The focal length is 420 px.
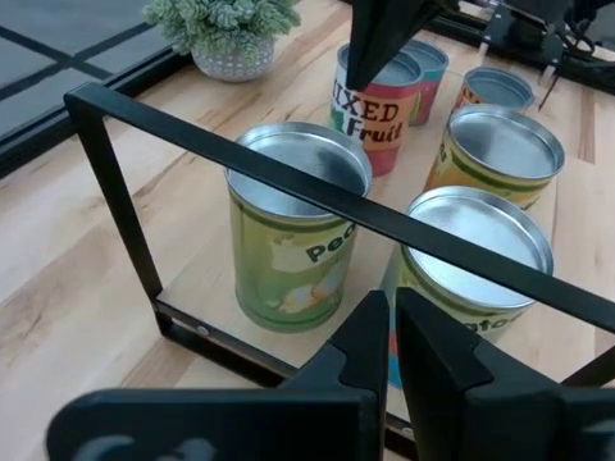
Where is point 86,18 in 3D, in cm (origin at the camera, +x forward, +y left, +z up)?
(244.3, 121.9, 117.9)

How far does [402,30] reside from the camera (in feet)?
0.82

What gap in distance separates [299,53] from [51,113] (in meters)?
0.30

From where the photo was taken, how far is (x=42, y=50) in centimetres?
218.2

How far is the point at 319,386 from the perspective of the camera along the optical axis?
2.30 inches

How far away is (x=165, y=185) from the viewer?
1.252 ft

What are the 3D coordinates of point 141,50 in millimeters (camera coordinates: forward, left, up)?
(2268, 859, 940)

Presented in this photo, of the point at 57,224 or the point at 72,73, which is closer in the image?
the point at 57,224

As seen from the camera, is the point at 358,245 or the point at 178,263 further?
the point at 178,263

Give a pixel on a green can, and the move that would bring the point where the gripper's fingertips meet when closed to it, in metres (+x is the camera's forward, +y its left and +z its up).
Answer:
[290, 243], offset (0.080, 0.029, 0.014)

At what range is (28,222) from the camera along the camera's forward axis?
0.34 meters

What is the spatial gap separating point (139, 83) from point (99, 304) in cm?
26.5

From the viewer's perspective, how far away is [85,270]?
1.041 feet

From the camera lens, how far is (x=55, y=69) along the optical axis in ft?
6.83

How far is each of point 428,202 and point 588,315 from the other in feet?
0.31

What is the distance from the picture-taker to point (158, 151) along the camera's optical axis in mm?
410

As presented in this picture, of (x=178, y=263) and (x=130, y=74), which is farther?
(x=130, y=74)

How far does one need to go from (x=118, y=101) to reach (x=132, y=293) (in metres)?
0.19
